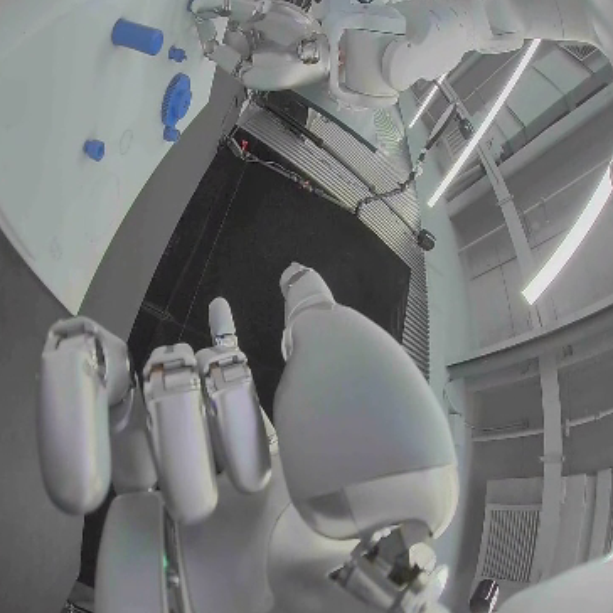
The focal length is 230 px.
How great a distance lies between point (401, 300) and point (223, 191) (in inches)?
48.26

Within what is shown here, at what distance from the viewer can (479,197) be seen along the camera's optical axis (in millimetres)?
2676

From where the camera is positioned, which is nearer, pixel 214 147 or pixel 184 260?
pixel 214 147

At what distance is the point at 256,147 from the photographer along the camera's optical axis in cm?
115.9

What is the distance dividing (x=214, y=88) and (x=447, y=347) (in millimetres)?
2410

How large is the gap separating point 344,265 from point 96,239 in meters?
1.18

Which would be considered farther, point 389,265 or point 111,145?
point 389,265

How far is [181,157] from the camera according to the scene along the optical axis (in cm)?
38.7

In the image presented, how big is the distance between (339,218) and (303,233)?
283 mm

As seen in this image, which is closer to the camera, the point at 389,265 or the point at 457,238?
the point at 389,265

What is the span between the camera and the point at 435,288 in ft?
7.03

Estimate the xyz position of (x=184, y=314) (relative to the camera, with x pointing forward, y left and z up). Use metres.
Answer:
(0.806, 0.474, -0.020)

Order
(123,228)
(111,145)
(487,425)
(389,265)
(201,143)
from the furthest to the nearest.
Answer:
(487,425), (389,265), (201,143), (123,228), (111,145)

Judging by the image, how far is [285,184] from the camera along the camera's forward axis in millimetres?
1160

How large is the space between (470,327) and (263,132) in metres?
2.88

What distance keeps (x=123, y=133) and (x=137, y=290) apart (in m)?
0.33

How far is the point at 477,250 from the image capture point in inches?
106.98

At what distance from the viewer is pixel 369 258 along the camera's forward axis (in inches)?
54.75

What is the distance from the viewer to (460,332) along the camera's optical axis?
229.5 cm

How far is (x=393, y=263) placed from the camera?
151.2 centimetres

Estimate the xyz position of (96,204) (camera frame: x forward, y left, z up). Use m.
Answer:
(0.164, 0.213, 0.088)

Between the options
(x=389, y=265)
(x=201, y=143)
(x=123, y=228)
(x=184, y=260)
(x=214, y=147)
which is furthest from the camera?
(x=389, y=265)

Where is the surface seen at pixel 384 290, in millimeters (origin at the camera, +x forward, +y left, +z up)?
(1415, -500, 84)
